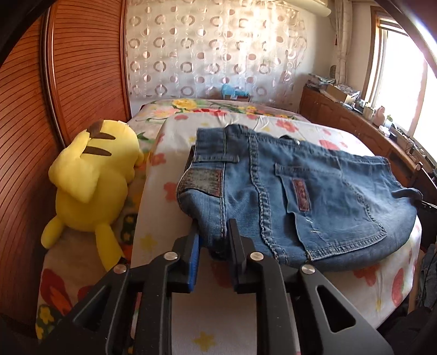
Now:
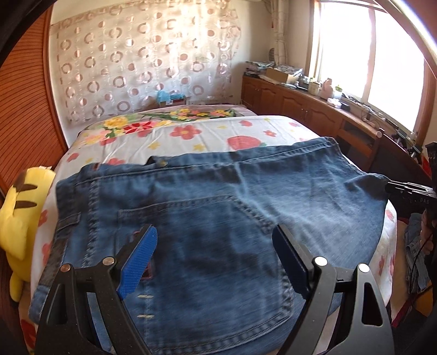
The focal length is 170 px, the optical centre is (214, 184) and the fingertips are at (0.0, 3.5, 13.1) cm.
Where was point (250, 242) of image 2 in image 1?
[354, 203]
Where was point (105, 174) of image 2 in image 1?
[258, 135]
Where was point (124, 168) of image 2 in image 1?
[272, 136]
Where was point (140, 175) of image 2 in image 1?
[284, 145]
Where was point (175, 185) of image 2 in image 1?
[306, 159]
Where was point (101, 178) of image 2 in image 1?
[256, 137]
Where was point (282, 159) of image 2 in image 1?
[359, 163]
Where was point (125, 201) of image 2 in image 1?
[279, 159]
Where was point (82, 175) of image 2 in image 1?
[234, 130]
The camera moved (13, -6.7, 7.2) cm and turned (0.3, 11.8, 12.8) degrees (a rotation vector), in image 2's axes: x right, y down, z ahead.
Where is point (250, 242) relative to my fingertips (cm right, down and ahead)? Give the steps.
Match in image 1: (354, 203)
Lens distortion: too large to triangulate
Estimated depth ≈ 15.0 cm
Right of the camera ≈ 3.4 cm
Down from the camera ≈ 5.5 cm
Offset = (right, down, depth) - fingertips = (3.4, 5.5, 15.0) - (0.0, 3.5, 13.1) = (3.4, 2.0, 1.9) cm
If I closed now, would that point be between the fingertips? no
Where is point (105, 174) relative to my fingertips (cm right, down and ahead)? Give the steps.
Match in image 1: (258, 135)
Lens distortion: too large to triangulate
Estimated depth ≈ 17.2 cm
Right of the camera ≈ -13.1 cm
Down from the camera ≈ -1.2 cm
Offset = (right, down, depth) - fingertips = (-13.1, -1.2, 17.2) - (0.0, 3.5, 13.1) = (-13.1, -4.7, 4.1) cm
If I closed now, would that point be between the fingertips? no
